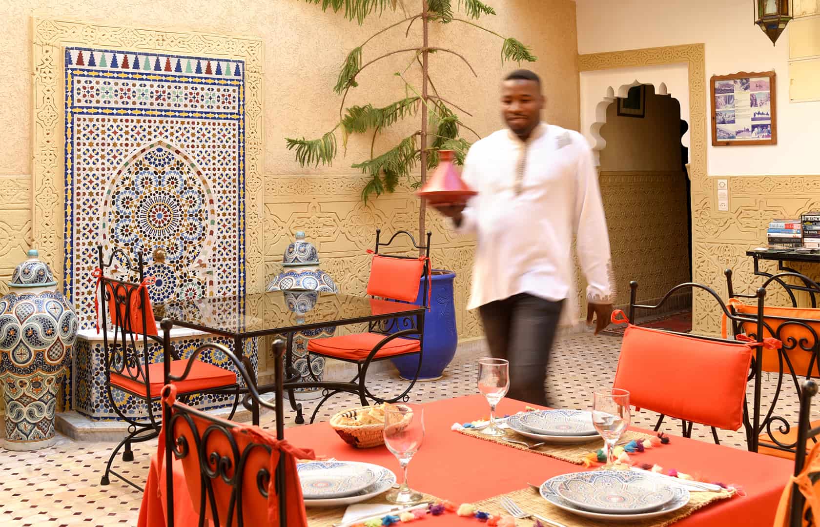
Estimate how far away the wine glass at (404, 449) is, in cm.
164.9
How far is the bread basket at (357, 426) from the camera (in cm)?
198.2
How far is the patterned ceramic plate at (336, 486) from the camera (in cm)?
167.5
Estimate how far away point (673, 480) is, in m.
1.685
